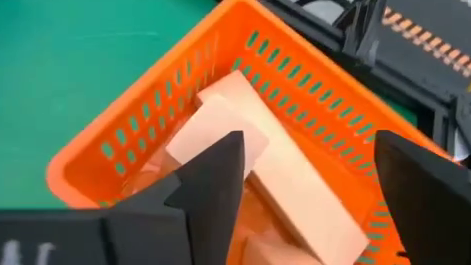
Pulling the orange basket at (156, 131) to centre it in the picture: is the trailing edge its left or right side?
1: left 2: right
1
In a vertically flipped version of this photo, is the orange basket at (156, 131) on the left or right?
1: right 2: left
2
